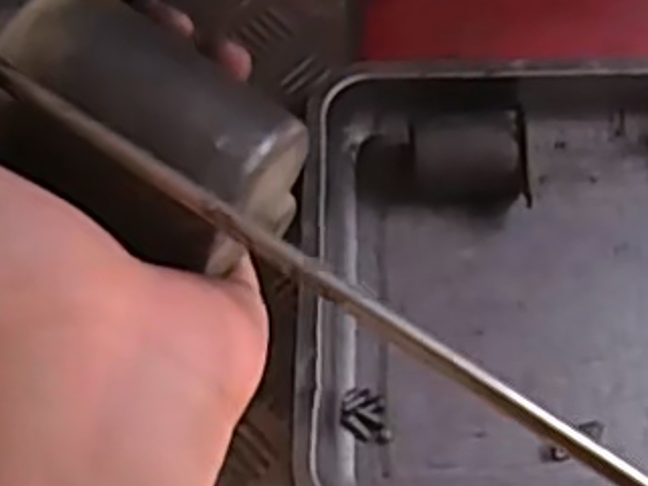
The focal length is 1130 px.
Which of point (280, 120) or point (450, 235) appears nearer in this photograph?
point (280, 120)

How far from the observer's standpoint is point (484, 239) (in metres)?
0.683

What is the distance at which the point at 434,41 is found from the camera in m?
0.752

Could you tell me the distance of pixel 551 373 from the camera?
0.639m

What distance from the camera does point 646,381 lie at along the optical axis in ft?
2.063

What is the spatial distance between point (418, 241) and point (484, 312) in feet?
0.199

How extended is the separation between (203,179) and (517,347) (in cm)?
42.2

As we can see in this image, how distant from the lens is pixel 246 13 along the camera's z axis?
2.563ft

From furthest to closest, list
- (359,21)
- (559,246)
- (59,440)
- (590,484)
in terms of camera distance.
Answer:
(359,21)
(559,246)
(590,484)
(59,440)

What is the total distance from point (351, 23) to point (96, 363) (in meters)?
0.570

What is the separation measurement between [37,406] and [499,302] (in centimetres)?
46.9

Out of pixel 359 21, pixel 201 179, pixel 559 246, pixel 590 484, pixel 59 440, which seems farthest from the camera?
pixel 359 21

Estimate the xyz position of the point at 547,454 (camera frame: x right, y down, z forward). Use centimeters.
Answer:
(12.2, 11.6, 61.4)

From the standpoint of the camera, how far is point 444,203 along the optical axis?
26.93 inches

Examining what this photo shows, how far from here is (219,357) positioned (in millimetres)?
242

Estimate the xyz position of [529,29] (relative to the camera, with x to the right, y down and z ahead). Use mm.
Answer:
(137, -143, 742)

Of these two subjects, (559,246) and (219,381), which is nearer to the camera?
(219,381)

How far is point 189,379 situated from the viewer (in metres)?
0.235

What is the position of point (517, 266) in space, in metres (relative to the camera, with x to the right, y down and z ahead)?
(0.116, 0.014, 0.673)

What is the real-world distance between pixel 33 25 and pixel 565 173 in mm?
482

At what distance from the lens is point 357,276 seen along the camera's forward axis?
672mm

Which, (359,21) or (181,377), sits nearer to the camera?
(181,377)

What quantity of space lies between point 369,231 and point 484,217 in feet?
0.233
